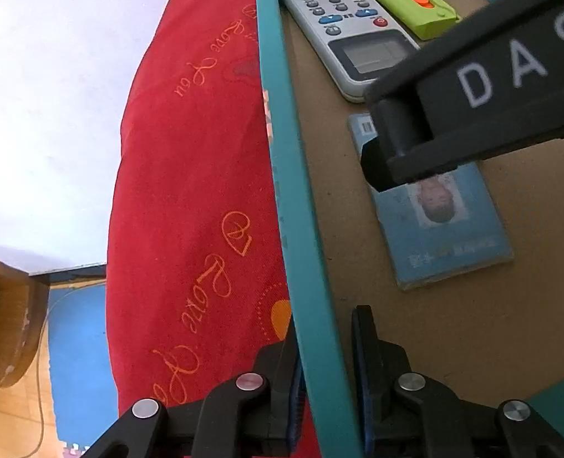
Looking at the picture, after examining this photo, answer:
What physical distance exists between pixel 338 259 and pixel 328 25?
0.132m

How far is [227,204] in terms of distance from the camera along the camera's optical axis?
15.0 cm

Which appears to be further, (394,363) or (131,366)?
(131,366)

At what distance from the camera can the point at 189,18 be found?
0.705ft

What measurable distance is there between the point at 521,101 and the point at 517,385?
128mm

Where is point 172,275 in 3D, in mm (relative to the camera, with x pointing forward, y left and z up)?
(144, 48, -20)

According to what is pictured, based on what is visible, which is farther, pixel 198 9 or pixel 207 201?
pixel 198 9

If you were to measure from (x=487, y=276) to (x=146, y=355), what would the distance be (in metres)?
0.150

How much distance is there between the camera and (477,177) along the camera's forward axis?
13.7cm

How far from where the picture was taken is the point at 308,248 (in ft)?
0.282

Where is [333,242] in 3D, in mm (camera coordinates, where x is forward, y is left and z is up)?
(138, -21, -6)

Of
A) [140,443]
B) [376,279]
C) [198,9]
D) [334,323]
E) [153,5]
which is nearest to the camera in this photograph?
[140,443]

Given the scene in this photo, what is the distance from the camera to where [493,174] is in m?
0.139

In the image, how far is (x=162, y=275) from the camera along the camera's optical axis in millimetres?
145

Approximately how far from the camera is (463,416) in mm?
59

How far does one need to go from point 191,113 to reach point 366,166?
0.105m

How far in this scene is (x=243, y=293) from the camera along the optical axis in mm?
135

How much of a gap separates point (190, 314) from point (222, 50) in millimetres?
154

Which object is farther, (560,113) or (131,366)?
(131,366)

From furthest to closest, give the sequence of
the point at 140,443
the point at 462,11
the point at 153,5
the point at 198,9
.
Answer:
the point at 153,5
the point at 198,9
the point at 462,11
the point at 140,443

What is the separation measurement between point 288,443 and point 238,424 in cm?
1.2

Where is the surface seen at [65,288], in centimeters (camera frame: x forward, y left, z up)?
(104.5, 80.1, -20.8)

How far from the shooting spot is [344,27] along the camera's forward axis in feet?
0.544
